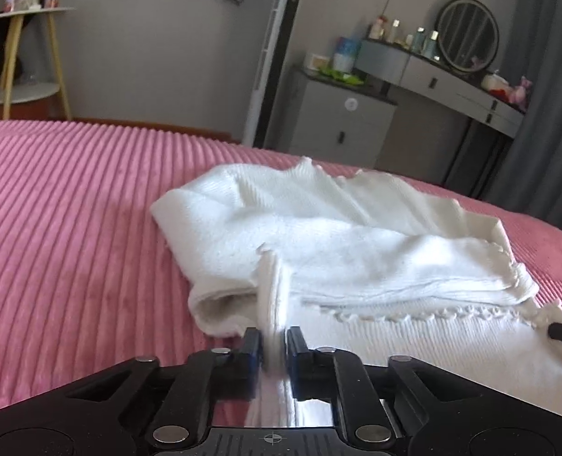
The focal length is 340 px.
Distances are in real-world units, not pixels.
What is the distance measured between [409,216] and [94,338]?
1.215 ft

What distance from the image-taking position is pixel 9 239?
21.8 centimetres

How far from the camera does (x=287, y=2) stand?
120.6 cm

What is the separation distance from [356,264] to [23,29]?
2.04 m

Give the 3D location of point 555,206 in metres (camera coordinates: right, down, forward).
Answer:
(1.267, -0.127, 1.217)

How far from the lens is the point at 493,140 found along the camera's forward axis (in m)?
1.67

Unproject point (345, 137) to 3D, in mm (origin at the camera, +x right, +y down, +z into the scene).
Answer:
(273, -381, 1404)

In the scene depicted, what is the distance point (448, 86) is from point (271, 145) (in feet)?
2.87

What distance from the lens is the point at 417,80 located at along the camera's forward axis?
50.30 inches

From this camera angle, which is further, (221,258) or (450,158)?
(450,158)

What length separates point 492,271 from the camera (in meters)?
0.34

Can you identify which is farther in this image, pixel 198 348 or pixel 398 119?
pixel 398 119

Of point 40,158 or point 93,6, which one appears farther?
point 93,6

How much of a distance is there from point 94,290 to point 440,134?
2057mm

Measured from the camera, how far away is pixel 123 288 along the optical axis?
217 mm

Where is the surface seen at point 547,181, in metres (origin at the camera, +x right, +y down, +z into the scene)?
(1.260, -0.243, 1.265)

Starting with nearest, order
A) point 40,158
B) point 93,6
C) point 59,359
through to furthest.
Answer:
point 59,359
point 40,158
point 93,6

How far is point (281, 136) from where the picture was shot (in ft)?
5.03

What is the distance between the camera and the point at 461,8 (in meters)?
1.36

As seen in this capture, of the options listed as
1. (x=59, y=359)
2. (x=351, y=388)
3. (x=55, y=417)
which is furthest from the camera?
(x=59, y=359)

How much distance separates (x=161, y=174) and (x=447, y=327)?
31.1cm

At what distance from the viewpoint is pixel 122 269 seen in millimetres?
232

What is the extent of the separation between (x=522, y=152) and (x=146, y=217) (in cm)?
179.5
